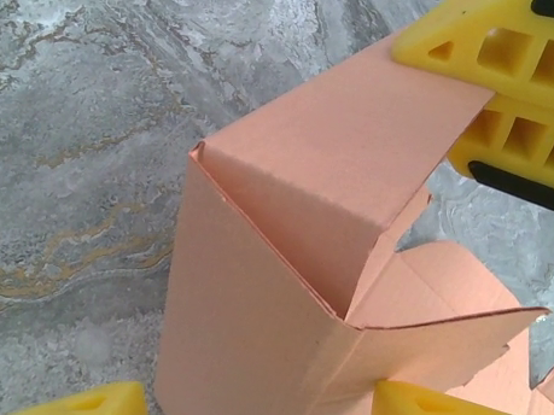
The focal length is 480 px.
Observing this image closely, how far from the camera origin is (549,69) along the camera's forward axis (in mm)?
119

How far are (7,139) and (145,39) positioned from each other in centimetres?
9.2

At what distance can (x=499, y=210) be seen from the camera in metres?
0.340

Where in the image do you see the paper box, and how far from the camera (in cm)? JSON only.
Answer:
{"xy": [258, 338], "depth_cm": 8.8}

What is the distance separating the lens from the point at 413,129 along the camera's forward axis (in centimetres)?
10.1

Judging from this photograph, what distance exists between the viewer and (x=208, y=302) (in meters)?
0.096

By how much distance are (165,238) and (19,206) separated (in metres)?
0.053

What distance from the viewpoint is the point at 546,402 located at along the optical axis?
261mm

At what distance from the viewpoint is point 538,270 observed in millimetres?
330

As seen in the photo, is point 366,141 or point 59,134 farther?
point 59,134

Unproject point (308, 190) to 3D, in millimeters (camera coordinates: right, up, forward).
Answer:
(5, 3, 80)

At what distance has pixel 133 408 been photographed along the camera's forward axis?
0.270 feet

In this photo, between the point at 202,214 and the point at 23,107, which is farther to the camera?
the point at 23,107

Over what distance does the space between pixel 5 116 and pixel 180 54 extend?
0.316 ft

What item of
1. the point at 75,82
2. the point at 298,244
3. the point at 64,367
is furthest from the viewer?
the point at 75,82

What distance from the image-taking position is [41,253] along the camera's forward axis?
0.509 ft

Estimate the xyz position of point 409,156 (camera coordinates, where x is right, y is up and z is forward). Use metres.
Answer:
(0.025, 0.010, 0.092)

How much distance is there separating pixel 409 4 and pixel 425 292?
291mm
